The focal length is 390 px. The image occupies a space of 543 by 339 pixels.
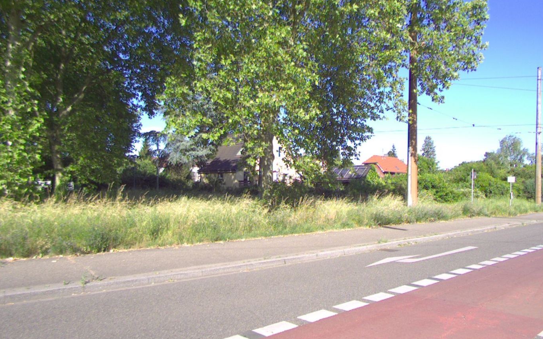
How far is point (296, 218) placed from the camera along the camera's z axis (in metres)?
12.1

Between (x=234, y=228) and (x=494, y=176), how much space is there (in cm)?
3111

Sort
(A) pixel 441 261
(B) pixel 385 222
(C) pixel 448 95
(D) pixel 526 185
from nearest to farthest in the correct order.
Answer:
(A) pixel 441 261
(B) pixel 385 222
(C) pixel 448 95
(D) pixel 526 185

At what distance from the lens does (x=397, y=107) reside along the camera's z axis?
1667cm

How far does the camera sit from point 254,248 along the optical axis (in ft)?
30.1

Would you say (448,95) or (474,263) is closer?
(474,263)

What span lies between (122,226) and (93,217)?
784mm

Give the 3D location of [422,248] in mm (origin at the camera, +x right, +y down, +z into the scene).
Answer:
(3996, 2010, 10361)

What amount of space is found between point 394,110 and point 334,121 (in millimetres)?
4121

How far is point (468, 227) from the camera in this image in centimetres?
1481

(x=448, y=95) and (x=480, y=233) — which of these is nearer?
(x=480, y=233)

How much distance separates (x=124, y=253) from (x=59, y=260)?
1209 millimetres

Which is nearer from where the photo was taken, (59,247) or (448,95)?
(59,247)

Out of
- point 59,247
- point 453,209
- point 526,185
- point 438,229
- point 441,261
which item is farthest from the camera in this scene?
point 526,185

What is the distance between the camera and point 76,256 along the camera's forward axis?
7.61m

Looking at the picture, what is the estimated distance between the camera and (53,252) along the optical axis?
7.74 meters

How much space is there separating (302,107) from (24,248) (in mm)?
7815

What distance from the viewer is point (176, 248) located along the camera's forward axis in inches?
346

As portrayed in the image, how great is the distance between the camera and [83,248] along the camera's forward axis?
26.3 feet

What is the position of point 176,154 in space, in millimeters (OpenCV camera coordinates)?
(-11998, -1781, 49331)

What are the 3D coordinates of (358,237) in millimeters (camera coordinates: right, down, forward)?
(2529, 1913, 11416)

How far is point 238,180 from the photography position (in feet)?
139

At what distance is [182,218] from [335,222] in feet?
17.9
